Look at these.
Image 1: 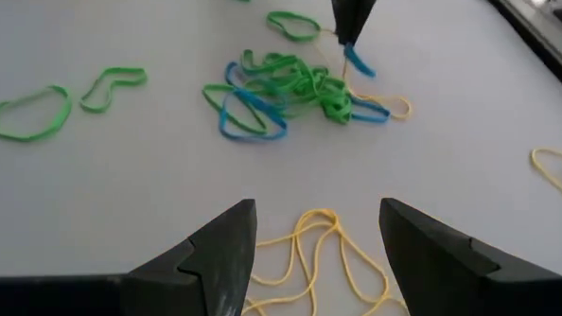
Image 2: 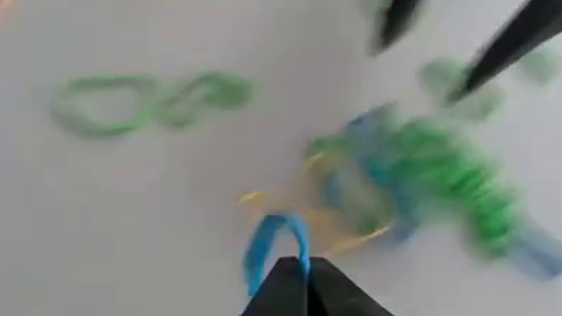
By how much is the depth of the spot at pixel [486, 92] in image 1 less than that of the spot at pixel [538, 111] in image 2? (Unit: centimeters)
6.0
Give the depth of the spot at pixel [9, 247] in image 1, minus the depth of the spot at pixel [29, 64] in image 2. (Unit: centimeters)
-10.5
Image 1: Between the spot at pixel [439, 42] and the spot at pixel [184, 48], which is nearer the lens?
spot at pixel [184, 48]
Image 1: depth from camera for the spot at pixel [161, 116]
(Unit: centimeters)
28.8
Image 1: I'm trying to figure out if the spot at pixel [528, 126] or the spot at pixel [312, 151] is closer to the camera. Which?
spot at pixel [312, 151]
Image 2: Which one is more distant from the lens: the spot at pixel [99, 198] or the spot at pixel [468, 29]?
spot at pixel [468, 29]
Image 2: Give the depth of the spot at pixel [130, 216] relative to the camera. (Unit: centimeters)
27.1
